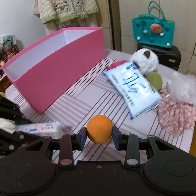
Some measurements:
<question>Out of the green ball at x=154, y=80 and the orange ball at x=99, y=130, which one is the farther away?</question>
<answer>the green ball</answer>
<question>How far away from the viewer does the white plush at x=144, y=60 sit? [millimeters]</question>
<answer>245mm</answer>
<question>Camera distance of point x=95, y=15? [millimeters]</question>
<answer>1008mm</answer>
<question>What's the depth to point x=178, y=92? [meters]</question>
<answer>0.178m</answer>
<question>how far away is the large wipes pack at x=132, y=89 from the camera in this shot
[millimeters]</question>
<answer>221mm</answer>
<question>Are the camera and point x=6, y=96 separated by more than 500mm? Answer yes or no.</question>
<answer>no</answer>
